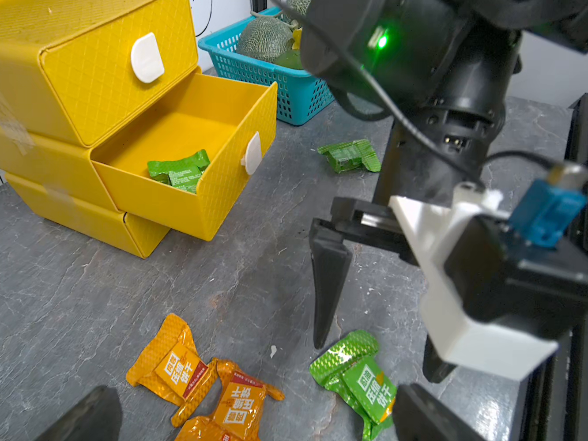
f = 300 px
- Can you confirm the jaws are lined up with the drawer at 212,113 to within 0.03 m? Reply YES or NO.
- NO
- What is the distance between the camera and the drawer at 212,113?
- around 0.400 m
